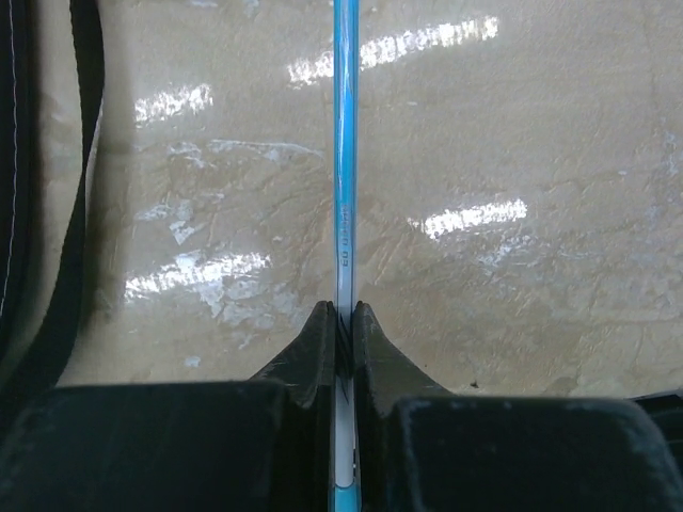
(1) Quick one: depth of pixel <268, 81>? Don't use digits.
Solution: One hundred seventy-seven millimetres
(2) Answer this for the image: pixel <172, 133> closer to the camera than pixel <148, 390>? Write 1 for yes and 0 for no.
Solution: 0
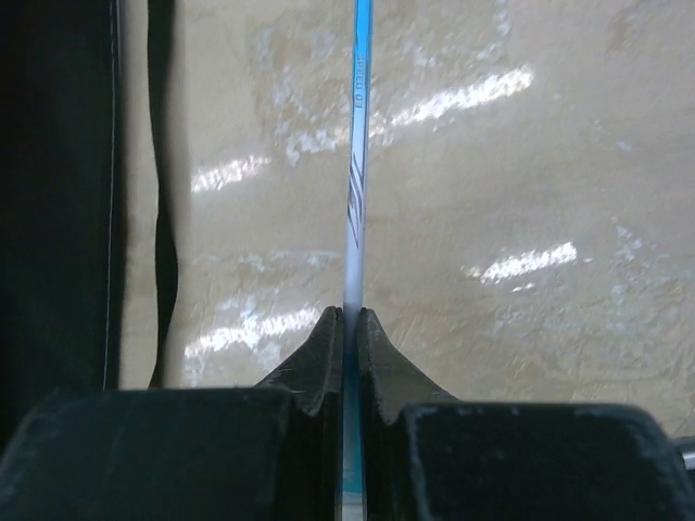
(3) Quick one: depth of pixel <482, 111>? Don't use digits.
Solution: Two hundred twenty-seven millimetres
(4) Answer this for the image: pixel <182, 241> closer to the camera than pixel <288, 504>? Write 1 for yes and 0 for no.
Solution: 0
